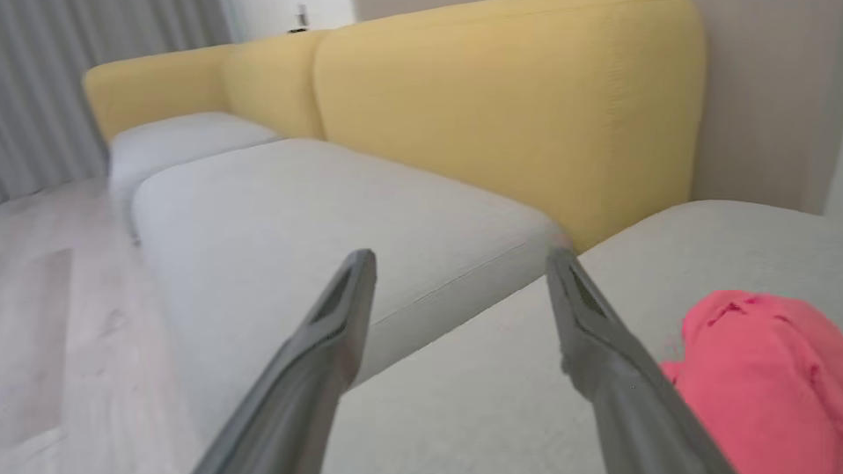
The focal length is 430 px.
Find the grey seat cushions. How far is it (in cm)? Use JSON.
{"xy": [319, 204], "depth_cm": 79.3}
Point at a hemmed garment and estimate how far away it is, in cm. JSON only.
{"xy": [795, 406], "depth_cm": 20.1}
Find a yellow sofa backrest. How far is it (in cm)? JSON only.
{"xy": [513, 98], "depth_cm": 76.4}
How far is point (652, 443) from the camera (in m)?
0.062
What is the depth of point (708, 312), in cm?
28.9
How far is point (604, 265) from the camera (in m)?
0.497
